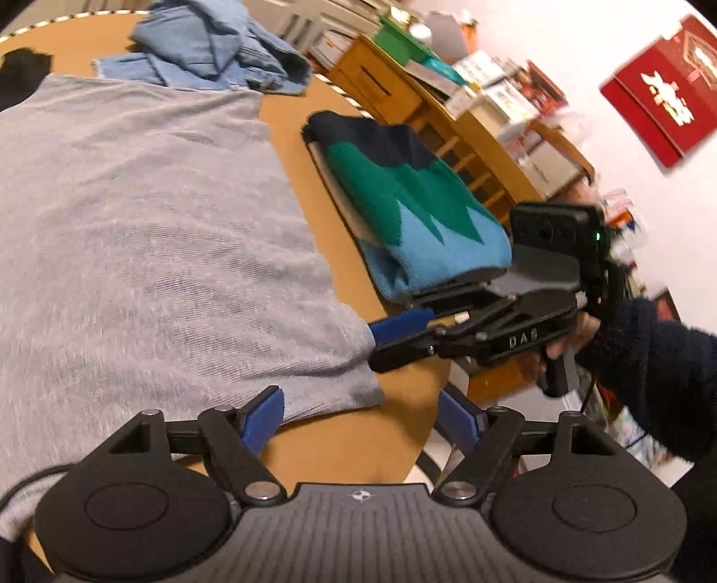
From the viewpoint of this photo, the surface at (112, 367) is 5.5 inches away.
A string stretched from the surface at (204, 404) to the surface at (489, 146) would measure 29.3 inches.
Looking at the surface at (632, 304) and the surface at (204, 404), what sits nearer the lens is the surface at (204, 404).
